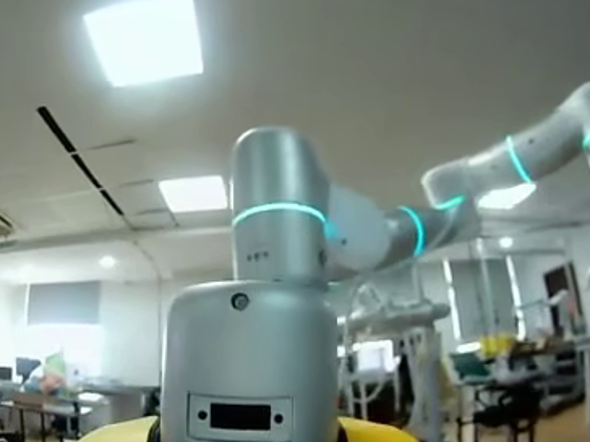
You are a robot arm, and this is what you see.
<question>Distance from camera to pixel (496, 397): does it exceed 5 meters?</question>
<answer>No</answer>
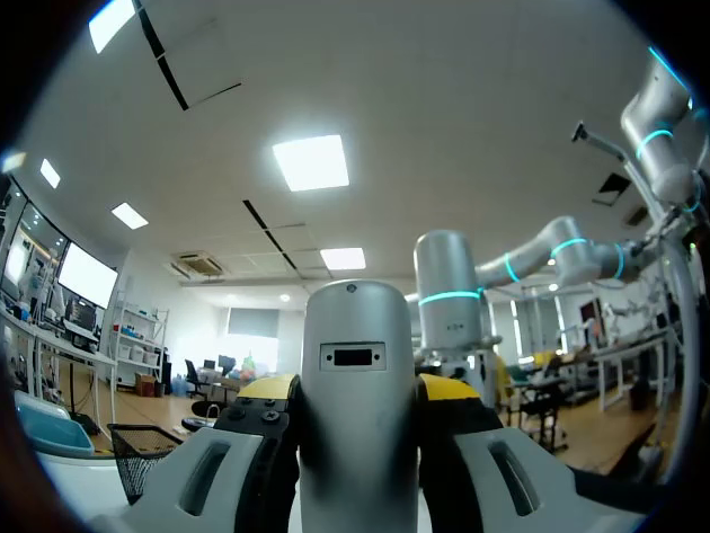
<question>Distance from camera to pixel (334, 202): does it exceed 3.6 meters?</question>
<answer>No</answer>
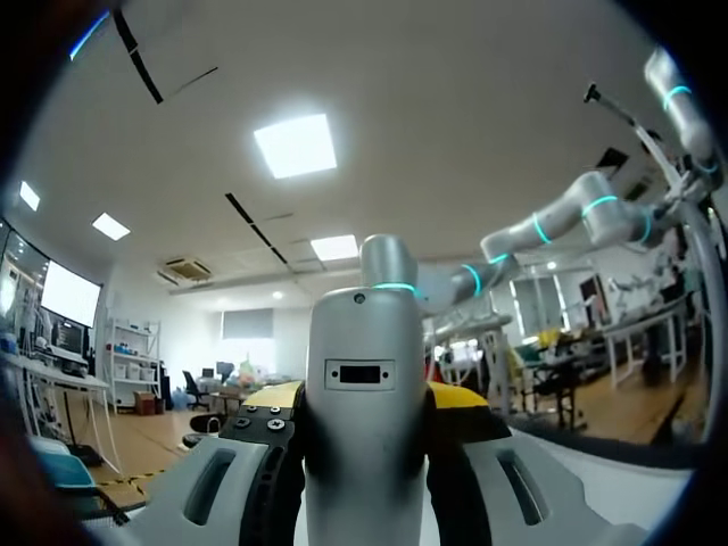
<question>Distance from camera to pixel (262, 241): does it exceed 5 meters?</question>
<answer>No</answer>
